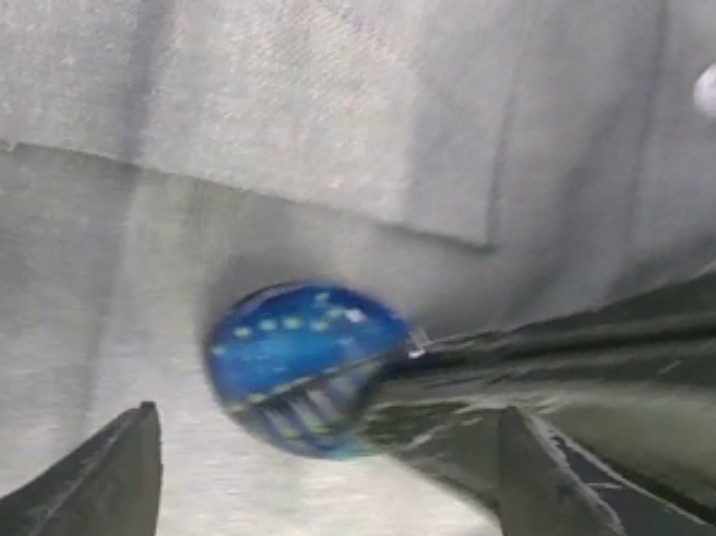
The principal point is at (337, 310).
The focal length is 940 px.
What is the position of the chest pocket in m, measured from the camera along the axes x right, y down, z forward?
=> (-0.013, -0.038, 0.160)
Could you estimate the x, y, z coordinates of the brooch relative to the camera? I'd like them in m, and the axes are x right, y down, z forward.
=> (-0.005, 0.010, 0.167)
